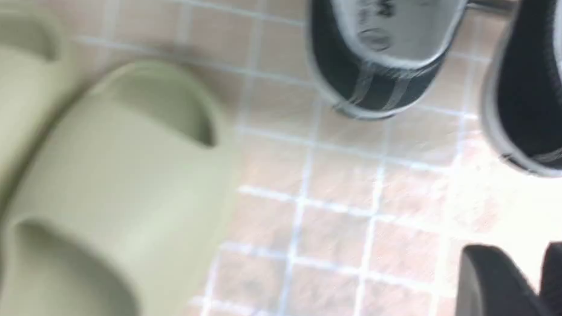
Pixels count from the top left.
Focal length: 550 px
Estimate the distance that separates the surface at (51, 18) and the surface at (115, 154). -> 11.5 cm
Which is the more faraway one, the surface at (115, 154) or the surface at (221, 293)? -> The surface at (221, 293)
How much extra distance from the camera does the surface at (423, 292) have compared with the surface at (72, 166)? -> 6.4 cm
What's the distance between the surface at (226, 173) and the surface at (423, 292)? -> 15.2 cm
How far is the surface at (51, 18) from where the picture was taken? -> 35.3 cm
How far is the surface at (437, 272) from me, looking through this camera? -> 36.0 cm
How far is the surface at (226, 173) from me, looking through this camera? -> 33.1 cm
In the actual world, the surface at (72, 166) is how far from the surface at (221, 293)? -> 13.1 cm
